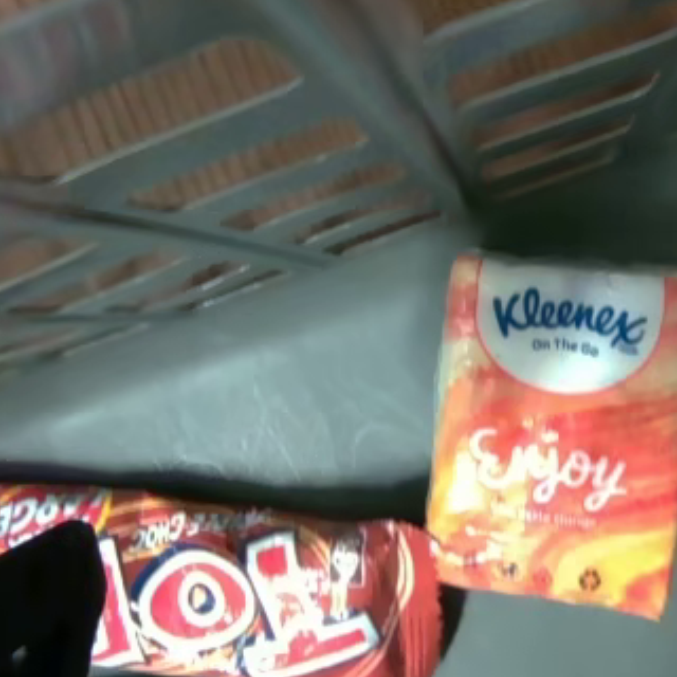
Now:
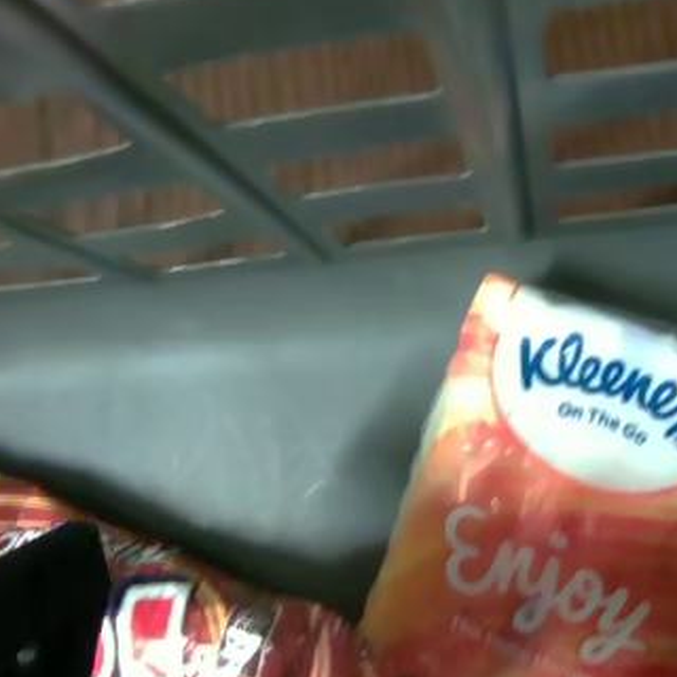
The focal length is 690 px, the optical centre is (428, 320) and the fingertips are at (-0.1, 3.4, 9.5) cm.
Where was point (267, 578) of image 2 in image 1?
[349, 510]
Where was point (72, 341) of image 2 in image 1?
[132, 374]
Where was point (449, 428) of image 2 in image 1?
[456, 377]
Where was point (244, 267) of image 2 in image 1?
[262, 289]
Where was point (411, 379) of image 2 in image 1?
[414, 338]
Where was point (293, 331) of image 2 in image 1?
[309, 323]
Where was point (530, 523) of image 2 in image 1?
[530, 429]
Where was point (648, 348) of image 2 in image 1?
[585, 286]
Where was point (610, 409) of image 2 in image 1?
[568, 336]
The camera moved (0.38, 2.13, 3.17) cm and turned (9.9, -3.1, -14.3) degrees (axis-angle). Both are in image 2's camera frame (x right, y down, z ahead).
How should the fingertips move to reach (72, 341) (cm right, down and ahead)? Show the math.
Same point in image 1: (132, 374)
Lens distortion: small
Without the rotation = (132, 374) rotated by (-9.9, 3.1, 14.3) degrees = (151, 422)
Disparity in y = 422 − 341 = 81 px
Pixels from centre = 422 − 320 = 102 px
Depth = (focal length × move down − pixels from centre × move ahead) ÷ disparity = (690 × 2.13 − 102 × 3.17) ÷ 81 = (1469.7 − 323.34) ÷ 81 = 1146.36 ÷ 81 = 14.2 cm
Right of the camera = (x − centre x) × depth ÷ focal length = (72 − 428) × 14.2 ÷ 690 = -7.3 cm
Down from the camera = (y − centre y) × depth ÷ focal length = (341 − 320) × 14.2 ÷ 690 = 0.4 cm
From the fingertips = (right, down, depth) − fingertips = (-7.3, 0.4, 14.2) − (-0.1, 3.4, 9.5) = (-7.2, -3.0, 4.7) cm
Would the fingertips close on that exact spot? no
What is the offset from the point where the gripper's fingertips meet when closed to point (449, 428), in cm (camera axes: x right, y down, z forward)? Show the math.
Same point in image 1: (456, 377)
Lens distortion: small
Without the rotation = (456, 377) rotated by (-9.9, 3.1, 14.3) degrees = (464, 509)
Disparity in y = 509 − 428 = 81 px
Pixels from centre = 509 − 320 = 189 px
Depth = (focal length × move down − pixels from centre × move ahead) ÷ disparity = (690 × 2.13 − 189 × 3.17) ÷ 81 = (1469.7 − 599.13) ÷ 81 = 870.57 ÷ 81 = 10.7 cm
Right of the camera = (x − centre x) × depth ÷ focal length = (449 − 428) × 10.7 ÷ 690 = 0.3 cm
Down from the camera = (y − centre y) × depth ÷ focal length = (428 − 320) × 10.7 ÷ 690 = 1.7 cm
From the fingertips = (right, down, depth) − fingertips = (0.3, 1.7, 10.7) − (-0.1, 3.4, 9.5) = (0.4, -1.7, 1.2) cm
Would the fingertips close on that exact spot? no
